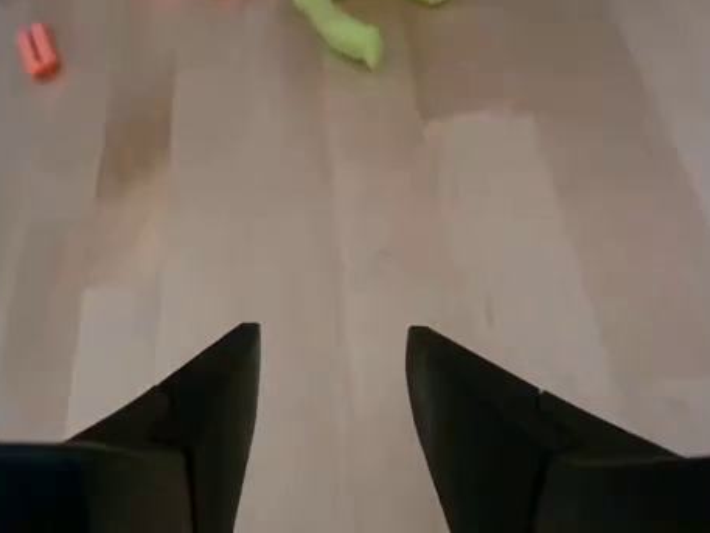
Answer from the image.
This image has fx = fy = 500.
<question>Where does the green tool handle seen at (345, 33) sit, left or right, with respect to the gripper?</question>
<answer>Right</answer>
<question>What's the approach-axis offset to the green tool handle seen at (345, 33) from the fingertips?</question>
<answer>19.9 centimetres</answer>
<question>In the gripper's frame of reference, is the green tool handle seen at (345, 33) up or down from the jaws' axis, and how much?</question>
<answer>Up 7.7 centimetres</answer>
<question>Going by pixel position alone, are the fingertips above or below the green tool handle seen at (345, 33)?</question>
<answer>Below</answer>
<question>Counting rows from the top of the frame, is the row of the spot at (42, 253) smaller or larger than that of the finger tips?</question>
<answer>Smaller</answer>
